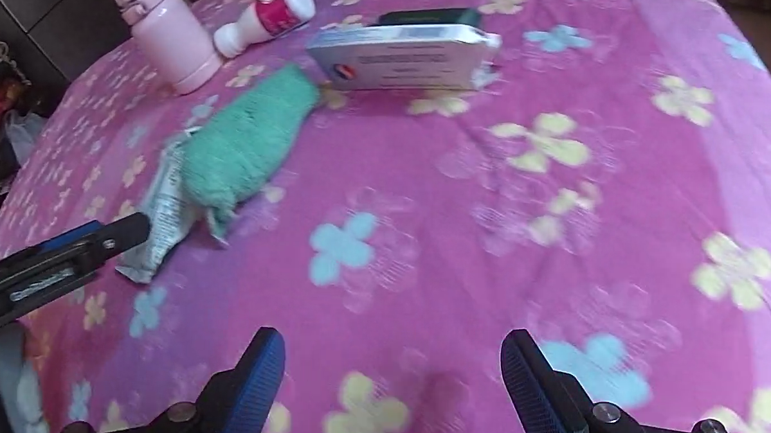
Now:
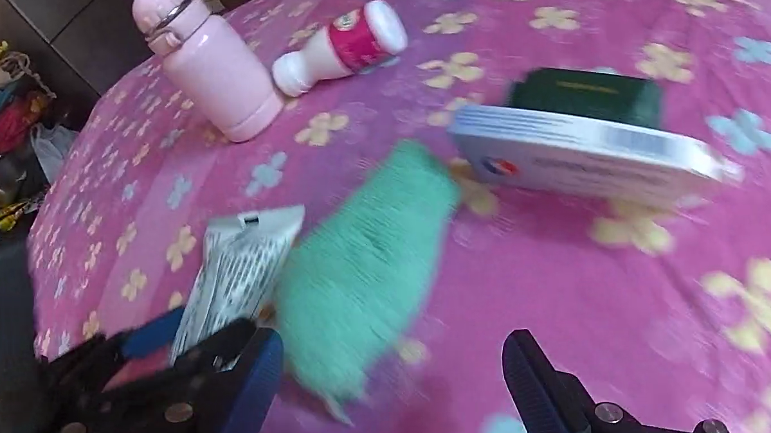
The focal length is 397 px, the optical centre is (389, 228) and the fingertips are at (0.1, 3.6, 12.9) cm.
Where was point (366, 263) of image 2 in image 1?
[242, 124]
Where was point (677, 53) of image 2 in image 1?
out of view
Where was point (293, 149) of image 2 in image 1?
[223, 91]
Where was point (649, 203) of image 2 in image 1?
[451, 84]
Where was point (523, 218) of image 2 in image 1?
[362, 106]
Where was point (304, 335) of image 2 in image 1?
[193, 160]
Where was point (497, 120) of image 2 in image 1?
[336, 36]
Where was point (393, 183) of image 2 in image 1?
[271, 84]
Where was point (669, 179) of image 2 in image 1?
[446, 52]
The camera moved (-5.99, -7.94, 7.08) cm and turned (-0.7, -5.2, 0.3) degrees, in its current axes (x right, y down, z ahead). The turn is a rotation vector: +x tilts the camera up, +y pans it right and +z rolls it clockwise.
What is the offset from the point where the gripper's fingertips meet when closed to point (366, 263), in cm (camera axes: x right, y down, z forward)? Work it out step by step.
Same point in image 1: (242, 124)
Lens distortion: too large to triangulate
Depth by eye ≈ 15.8 cm
Right of the camera = (x - centre x) · depth / focal length = (366 - 389) · 15.8 / 397 = -0.9 cm
Down from the camera = (y - centre y) · depth / focal length = (263 - 228) · 15.8 / 397 = 1.4 cm
Offset = (right, down, depth) - fingertips = (-0.9, 1.4, 15.8) - (0.1, 3.6, 12.9) = (-1.0, -2.2, 2.9) cm
Would closing now pinch that exact spot? no
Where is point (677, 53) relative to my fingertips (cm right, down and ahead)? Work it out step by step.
Same point in image 1: out of view, so can't triangulate
Depth by eye ≈ 18.8 cm
Right of the camera ≈ 18.7 cm
Down from the camera ≈ -11.4 cm
Offset = (right, down, depth) - fingertips = (18.7, -11.4, 18.8) - (0.1, 3.6, 12.9) = (18.6, -15.0, 5.9) cm
Would closing now pinch that exact spot? no
